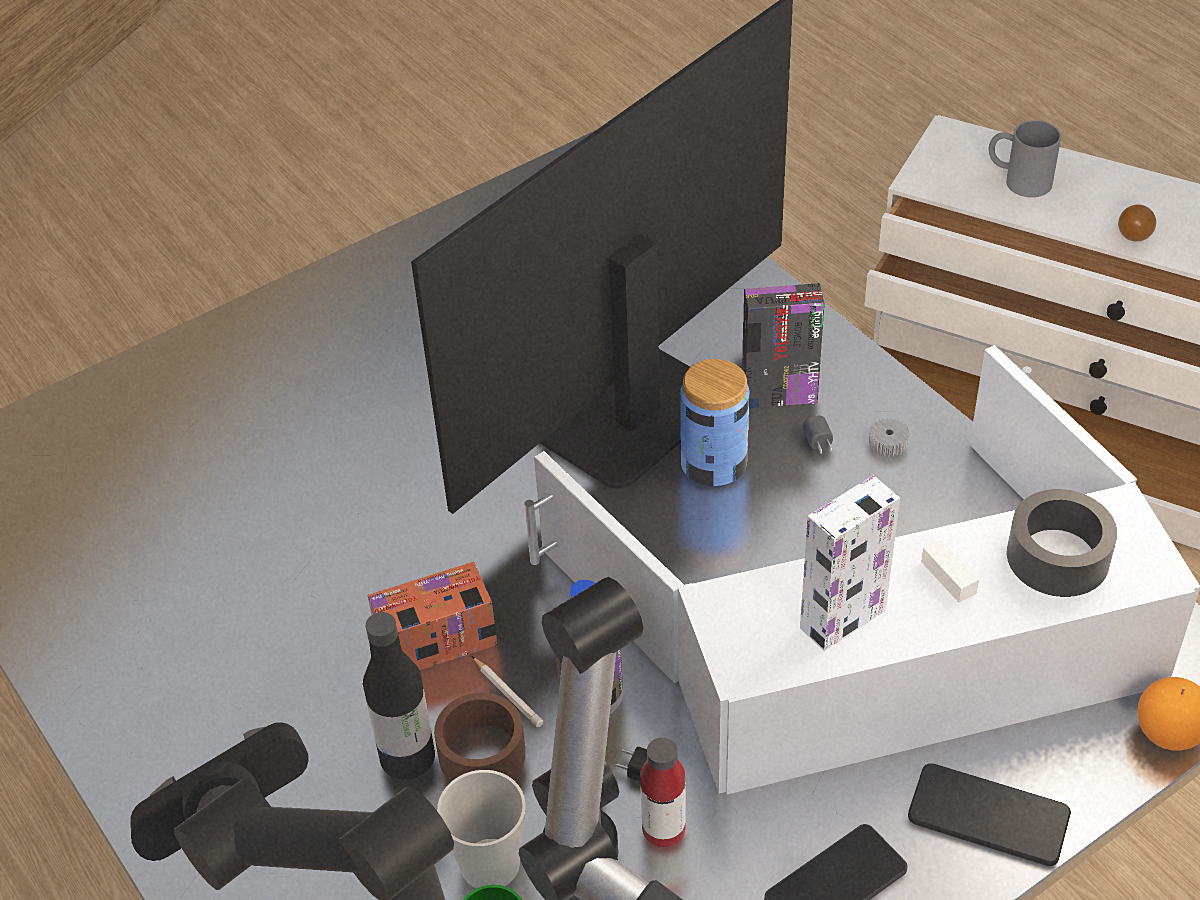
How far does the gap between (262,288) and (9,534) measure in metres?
0.503

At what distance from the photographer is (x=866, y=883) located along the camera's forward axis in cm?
182.6

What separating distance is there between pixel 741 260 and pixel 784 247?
1.173m

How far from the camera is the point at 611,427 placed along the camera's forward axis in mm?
2272

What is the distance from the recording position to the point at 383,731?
1880 millimetres

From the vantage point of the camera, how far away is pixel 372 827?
1289mm

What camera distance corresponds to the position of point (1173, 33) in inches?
154.07

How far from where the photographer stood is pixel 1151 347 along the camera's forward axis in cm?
288.5

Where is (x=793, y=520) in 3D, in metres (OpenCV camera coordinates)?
(0.231, 0.084, 2.169)

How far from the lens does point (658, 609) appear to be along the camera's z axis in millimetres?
1947

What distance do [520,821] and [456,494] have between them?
442 mm

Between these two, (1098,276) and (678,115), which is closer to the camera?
(678,115)

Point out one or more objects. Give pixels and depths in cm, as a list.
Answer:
- bottle (662,794): 180.1 cm

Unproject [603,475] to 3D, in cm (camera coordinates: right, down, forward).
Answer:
(0.4, 3.1, 221.7)

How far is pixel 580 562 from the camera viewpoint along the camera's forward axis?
6.783 feet

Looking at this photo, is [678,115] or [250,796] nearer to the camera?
[250,796]

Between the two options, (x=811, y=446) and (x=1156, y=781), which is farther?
(x=811, y=446)

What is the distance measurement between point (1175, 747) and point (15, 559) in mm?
1340
